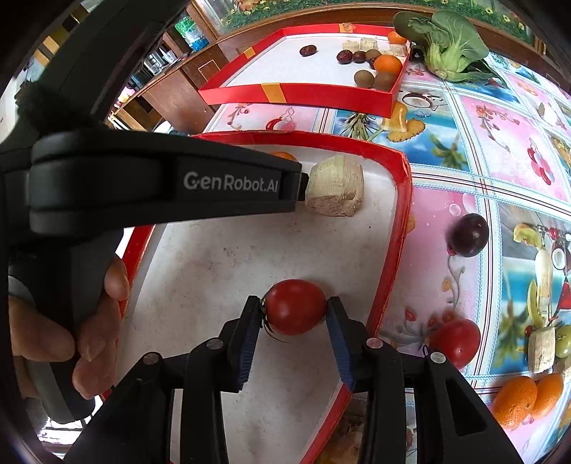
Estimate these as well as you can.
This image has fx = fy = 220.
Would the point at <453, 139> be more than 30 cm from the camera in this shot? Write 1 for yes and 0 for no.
0
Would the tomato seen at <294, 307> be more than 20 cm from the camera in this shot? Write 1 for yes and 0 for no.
0
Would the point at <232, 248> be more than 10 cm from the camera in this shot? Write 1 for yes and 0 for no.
1
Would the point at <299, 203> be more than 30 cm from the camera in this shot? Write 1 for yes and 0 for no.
0
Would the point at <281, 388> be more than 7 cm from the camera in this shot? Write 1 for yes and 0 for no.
1
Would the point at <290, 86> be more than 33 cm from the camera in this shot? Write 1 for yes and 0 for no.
0
